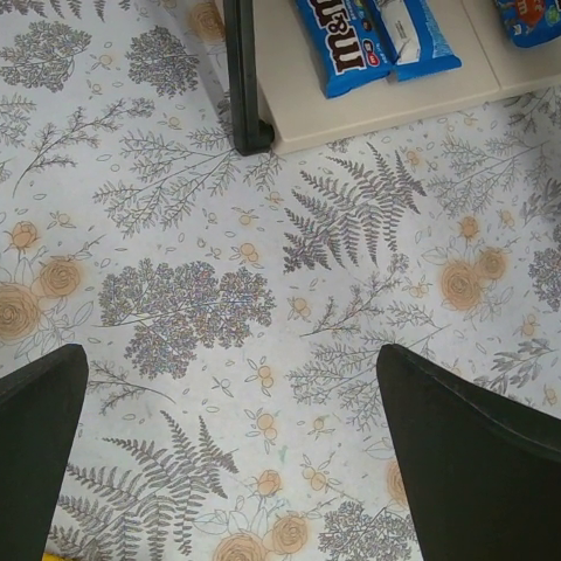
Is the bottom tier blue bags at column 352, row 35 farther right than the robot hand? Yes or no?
Yes.
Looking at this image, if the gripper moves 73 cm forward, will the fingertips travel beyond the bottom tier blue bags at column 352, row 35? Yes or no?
Yes.
